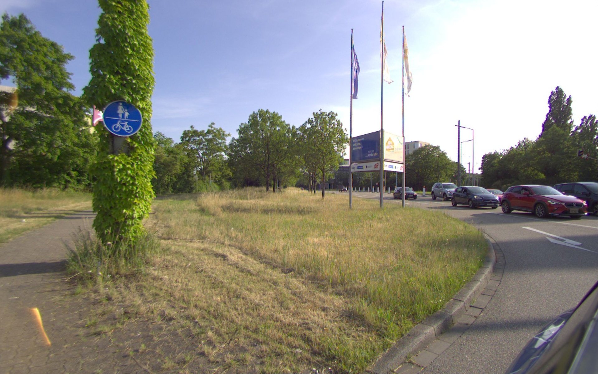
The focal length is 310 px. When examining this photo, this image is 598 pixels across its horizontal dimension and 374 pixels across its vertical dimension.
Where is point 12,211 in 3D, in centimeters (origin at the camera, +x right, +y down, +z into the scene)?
(-1166, 113, 1278)

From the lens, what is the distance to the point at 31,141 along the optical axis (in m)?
21.7

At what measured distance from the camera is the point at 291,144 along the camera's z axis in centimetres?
3304

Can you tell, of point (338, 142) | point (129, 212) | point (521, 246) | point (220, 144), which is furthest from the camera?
point (220, 144)

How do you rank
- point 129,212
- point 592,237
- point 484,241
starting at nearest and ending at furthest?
point 484,241 < point 592,237 < point 129,212

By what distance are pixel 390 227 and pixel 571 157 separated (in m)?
53.9

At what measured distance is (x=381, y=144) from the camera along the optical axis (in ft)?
54.7

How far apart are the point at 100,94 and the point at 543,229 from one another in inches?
515

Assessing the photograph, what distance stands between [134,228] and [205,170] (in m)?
49.4

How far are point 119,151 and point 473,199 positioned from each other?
1307 inches

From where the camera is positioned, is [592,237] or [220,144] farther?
[220,144]

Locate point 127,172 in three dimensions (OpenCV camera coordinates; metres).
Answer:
(-16.12, -0.99, 29.74)

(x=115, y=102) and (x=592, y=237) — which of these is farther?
(x=592, y=237)

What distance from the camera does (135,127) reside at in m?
5.38

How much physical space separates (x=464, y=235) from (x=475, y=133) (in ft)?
125

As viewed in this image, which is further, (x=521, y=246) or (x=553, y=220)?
(x=553, y=220)

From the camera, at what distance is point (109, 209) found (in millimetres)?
16351

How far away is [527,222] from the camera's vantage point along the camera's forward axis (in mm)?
12329

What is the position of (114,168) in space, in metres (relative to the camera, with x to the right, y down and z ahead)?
(-17.56, -1.36, 30.11)

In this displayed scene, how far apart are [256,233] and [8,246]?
527 cm

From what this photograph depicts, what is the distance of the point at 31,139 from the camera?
21.7 m

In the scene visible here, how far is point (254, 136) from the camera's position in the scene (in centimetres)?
3683

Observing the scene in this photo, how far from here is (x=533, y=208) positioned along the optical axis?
15198 millimetres
